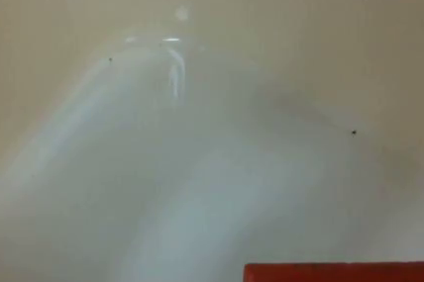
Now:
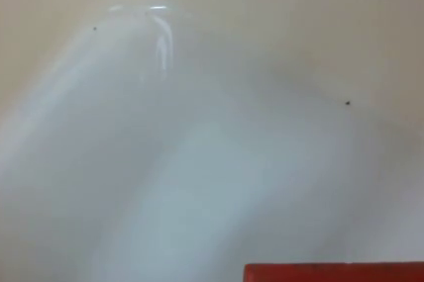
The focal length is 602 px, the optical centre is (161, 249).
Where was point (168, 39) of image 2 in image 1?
[181, 68]
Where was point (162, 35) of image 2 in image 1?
[176, 64]
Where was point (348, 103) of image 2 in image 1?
[354, 132]
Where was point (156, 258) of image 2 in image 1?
[167, 278]
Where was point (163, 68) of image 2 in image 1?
[176, 96]
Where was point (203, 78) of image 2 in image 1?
[214, 106]
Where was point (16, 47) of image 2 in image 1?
[37, 75]
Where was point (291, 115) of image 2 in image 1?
[298, 142]
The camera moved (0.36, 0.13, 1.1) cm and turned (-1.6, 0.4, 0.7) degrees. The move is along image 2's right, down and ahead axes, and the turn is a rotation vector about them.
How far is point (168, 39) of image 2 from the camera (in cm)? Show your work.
Match in image 1: (181, 68)
Lens distortion: small
With the camera's turn undone = (181, 68) rotated by (1.6, -0.4, -0.7) degrees = (175, 49)
Parallax in y = 49 − 39 = 10 px
Pixels from centre = 49 − 249 = -200 px
Depth = (focal length × move down − pixels from centre × move ahead) ÷ parallax = (602 × 0.13 − (-200) × 1.1) ÷ 10 = (78.26 − (-220)) ÷ 10 = 298.26 ÷ 10 = 29.8 cm
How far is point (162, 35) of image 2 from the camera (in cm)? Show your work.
Match in image 1: (176, 64)
Lens distortion: small
With the camera's turn undone = (176, 64) rotated by (1.6, -0.4, -0.7) degrees = (170, 45)
Parallax in y = 45 − 35 = 10 px
Pixels from centre = 45 − 249 = -204 px
Depth = (focal length × move down − pixels from centre × move ahead) ÷ parallax = (602 × 0.13 − (-204) × 1.1) ÷ 10 = (78.26 − (-224.4)) ÷ 10 = 302.66 ÷ 10 = 30.3 cm
